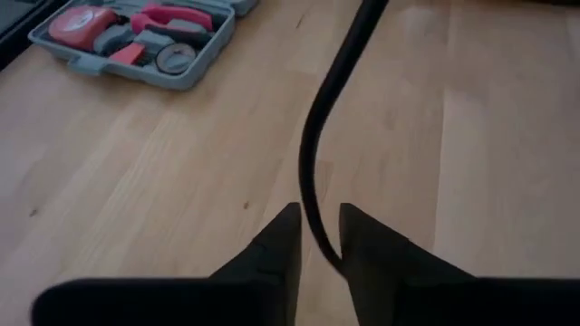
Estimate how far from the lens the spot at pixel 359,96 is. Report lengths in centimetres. 29
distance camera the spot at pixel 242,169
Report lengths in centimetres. 25
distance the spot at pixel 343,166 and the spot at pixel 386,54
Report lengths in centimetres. 15
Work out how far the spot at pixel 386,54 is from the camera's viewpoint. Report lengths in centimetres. 32
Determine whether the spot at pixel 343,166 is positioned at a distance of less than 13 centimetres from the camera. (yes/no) No
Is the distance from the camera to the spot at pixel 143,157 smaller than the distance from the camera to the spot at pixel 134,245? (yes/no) No
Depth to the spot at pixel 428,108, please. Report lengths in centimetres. 28
